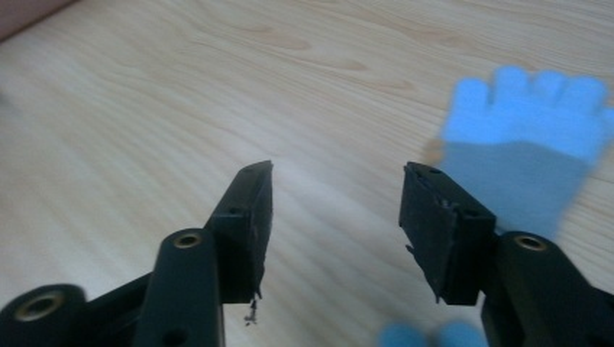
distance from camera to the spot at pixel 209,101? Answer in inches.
The range from the camera to the spot at pixel 209,101 is 8.6 in.

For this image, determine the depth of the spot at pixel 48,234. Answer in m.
The distance from the camera to the spot at pixel 48,234 is 0.173 m.

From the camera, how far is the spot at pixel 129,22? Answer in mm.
The depth of the spot at pixel 129,22 is 287 mm.

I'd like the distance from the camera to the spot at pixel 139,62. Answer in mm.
The spot at pixel 139,62 has a depth from the camera of 251 mm.

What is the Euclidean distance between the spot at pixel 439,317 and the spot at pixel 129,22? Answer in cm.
The Euclidean distance from the spot at pixel 439,317 to the spot at pixel 129,22 measures 33.5 cm.

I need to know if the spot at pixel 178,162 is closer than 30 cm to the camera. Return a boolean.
true

